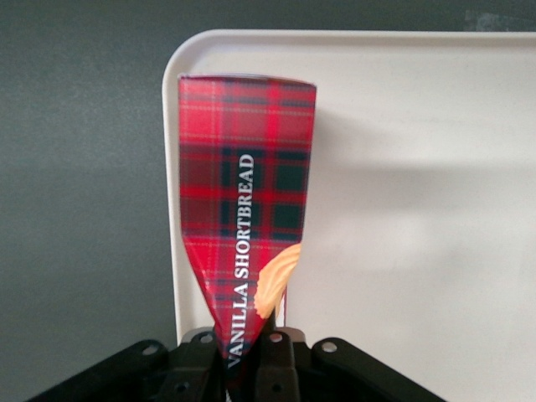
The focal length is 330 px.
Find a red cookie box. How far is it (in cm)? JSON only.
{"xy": [248, 227], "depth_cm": 10.5}
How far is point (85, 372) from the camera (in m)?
0.098
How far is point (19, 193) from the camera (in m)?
0.207
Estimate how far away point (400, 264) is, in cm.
22.0
